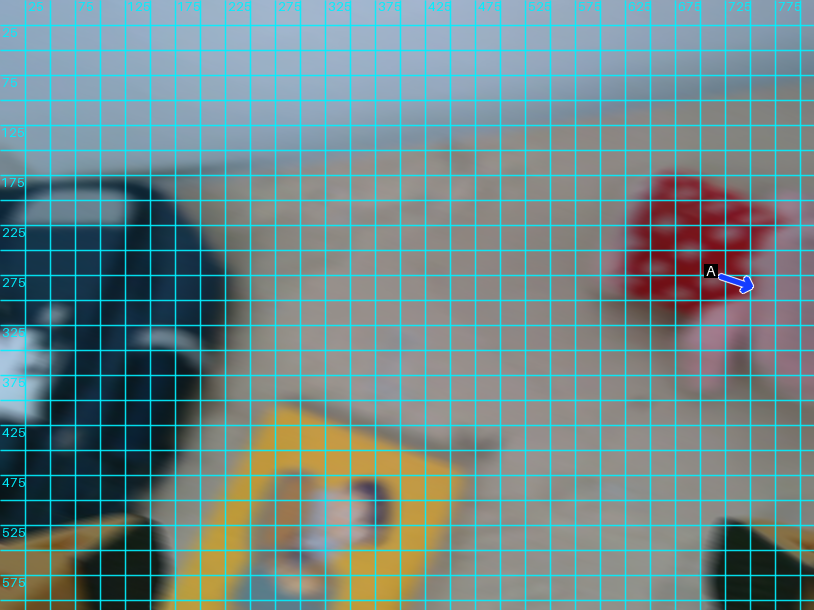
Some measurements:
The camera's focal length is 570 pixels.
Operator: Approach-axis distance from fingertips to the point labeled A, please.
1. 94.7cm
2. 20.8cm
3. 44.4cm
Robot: 2.
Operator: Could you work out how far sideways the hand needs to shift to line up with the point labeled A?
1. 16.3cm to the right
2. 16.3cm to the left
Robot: 1.
